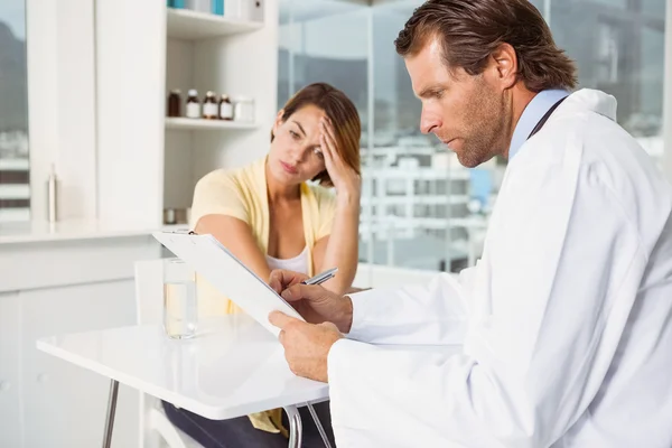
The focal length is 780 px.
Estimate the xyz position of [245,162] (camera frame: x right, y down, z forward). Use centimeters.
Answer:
(-36, -25, 315)

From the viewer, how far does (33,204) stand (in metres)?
3.07

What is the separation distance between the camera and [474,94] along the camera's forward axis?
1.35 meters

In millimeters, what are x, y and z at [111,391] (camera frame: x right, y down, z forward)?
(-504, 376, 1754)

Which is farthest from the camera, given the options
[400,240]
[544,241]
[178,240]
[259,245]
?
[400,240]

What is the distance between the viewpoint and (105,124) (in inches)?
121

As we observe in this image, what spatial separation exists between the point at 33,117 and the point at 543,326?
2586 mm

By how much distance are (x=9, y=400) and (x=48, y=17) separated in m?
1.50

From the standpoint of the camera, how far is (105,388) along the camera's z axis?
2.72 meters

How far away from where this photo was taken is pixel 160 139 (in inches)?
109

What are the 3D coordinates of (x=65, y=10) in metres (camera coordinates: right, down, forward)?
(-1.05, -0.83, 3.04)

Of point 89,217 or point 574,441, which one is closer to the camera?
point 574,441

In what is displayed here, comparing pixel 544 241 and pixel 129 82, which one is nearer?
pixel 544 241

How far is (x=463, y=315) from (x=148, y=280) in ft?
2.83

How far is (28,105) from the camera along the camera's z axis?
3072 millimetres

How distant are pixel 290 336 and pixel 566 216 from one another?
20.7 inches

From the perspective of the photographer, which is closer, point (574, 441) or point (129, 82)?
point (574, 441)

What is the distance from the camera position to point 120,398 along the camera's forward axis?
2721 millimetres

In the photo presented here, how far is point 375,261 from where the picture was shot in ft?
15.4

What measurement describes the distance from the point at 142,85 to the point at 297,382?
1.83 m

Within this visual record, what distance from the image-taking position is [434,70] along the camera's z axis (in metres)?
1.38

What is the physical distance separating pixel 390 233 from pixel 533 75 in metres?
3.41

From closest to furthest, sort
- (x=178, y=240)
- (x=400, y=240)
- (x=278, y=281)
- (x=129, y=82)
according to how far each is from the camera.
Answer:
(x=178, y=240), (x=278, y=281), (x=129, y=82), (x=400, y=240)
